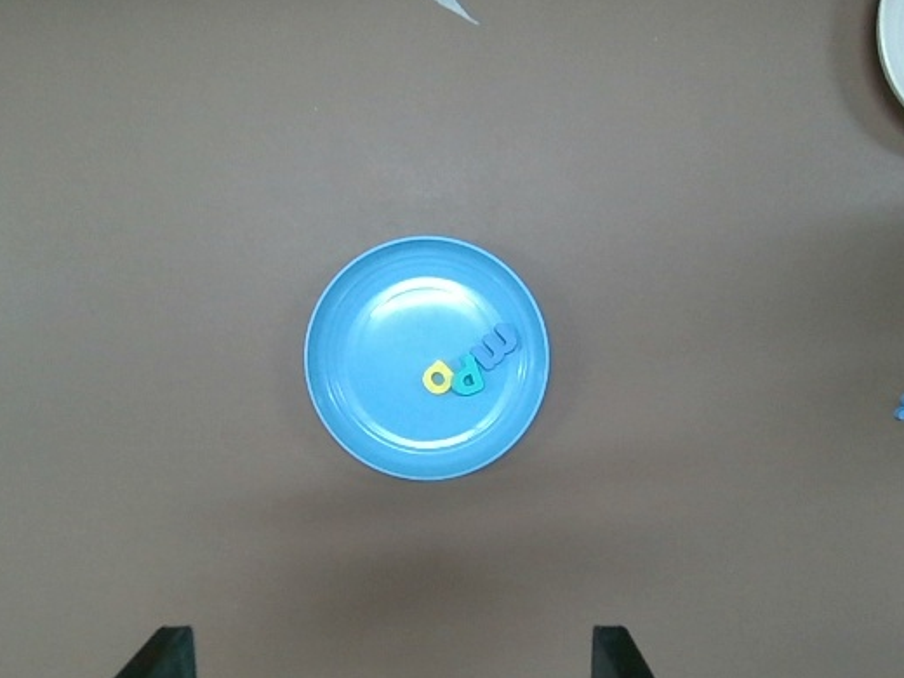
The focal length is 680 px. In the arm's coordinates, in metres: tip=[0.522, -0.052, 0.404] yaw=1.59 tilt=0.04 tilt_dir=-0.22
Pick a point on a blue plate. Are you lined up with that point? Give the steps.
Blue plate: pixel (419, 301)
Spot straight below the gripper: (431, 398)
Error right in the picture ≈ -0.007 m
Error up in the picture ≈ 0.080 m
Picture right, in the arm's axes = (cos(yaw), sin(yaw)) = (cos(1.59), sin(1.59)) = (-0.019, 1.000)
Picture up, in the arm's axes = (-sin(yaw), cos(yaw)) = (-1.000, -0.019)
Move = error right · picture right + error up · picture up = -0.007 · (-0.019, 1.000) + 0.080 · (-1.000, -0.019) = (-0.080, -0.009) m
Goal = tip + move = (0.522, -0.052) + (-0.080, -0.009) = (0.442, -0.061) m
Distance to move = √((-0.080)² + (-0.009)²) = 0.081 m
Lined up (within 0.02 m)? 0.081 ≥ 0.02, so no
